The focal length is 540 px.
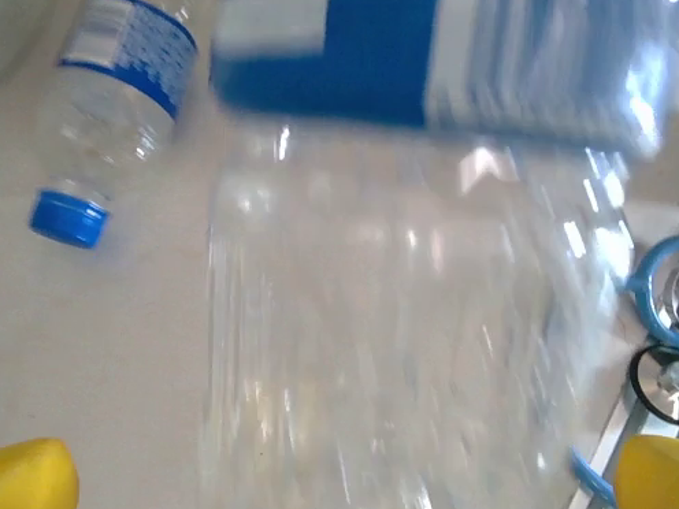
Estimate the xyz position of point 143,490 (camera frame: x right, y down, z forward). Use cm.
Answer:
(-9.1, 10.9, 24.5)

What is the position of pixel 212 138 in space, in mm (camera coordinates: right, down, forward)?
(-69, -63, 295)

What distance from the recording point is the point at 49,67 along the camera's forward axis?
290mm

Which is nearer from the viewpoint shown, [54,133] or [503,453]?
[54,133]

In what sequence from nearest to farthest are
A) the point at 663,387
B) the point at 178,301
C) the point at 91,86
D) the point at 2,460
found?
the point at 2,460, the point at 91,86, the point at 178,301, the point at 663,387

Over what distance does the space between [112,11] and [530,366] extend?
27.1 cm

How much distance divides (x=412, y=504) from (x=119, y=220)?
0.205 metres

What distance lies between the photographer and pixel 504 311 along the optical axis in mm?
296

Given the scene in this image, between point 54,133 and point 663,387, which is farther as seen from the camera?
point 663,387

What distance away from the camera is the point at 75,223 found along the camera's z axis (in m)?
0.234

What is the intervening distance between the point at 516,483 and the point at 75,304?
0.240 meters

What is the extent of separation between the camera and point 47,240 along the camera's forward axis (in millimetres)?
267

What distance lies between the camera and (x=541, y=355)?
0.294 metres

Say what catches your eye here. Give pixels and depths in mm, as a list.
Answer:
- counter (60,349): 255 mm

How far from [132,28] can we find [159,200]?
8.4cm

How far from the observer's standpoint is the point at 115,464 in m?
0.246

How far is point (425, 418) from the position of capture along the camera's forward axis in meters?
0.275

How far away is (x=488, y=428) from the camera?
0.915ft
